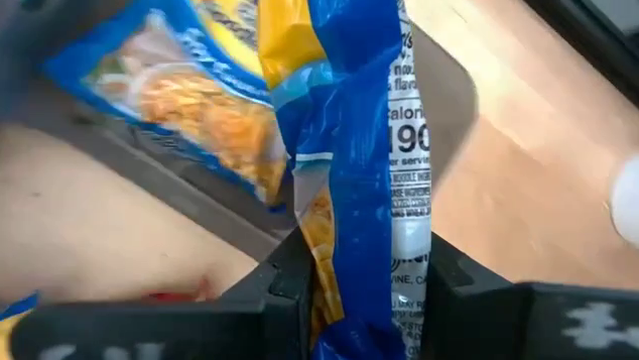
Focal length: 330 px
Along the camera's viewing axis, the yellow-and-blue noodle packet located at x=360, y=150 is 6.5 centimetres out.
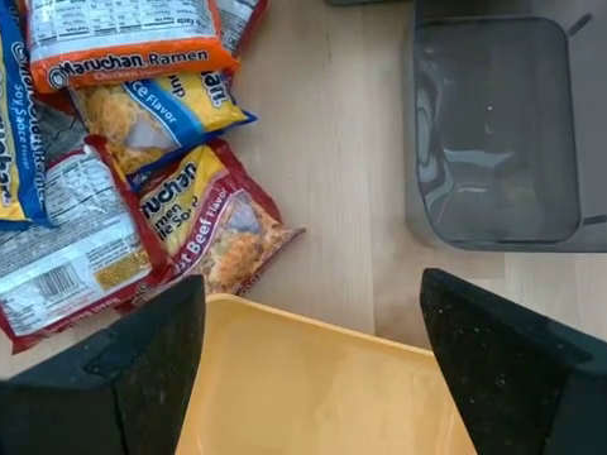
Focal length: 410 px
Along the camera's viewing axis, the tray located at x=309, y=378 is 29.5 centimetres out.
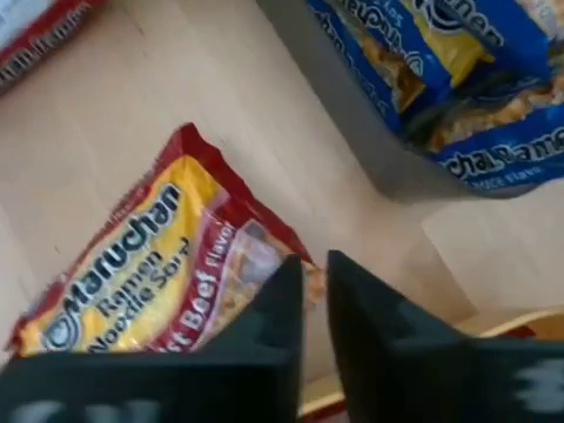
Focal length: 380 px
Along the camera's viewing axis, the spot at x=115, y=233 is 17.6 centimetres out.
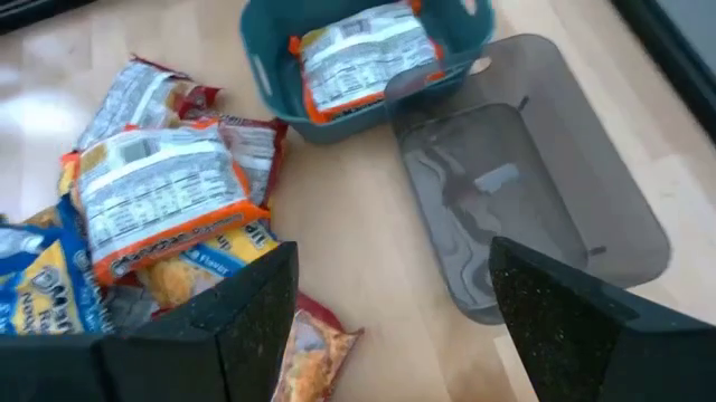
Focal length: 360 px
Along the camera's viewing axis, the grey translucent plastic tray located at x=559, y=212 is 31.4 centimetres out.
